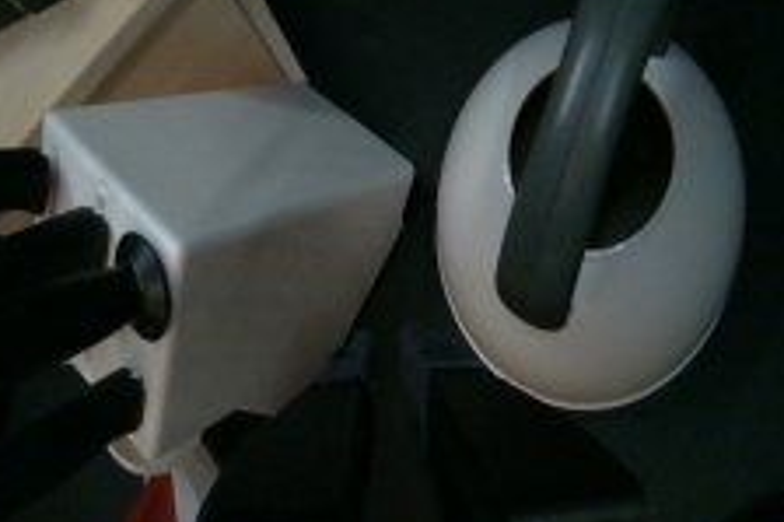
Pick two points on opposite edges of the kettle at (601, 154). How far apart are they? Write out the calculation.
Real span ~ 10.2 cm
Edge pixels: (449, 154), (736, 154)
Apparent span = 736 - 449 = 287 px
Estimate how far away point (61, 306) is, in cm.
13.6
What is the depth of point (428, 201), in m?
0.275
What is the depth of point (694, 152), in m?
0.184
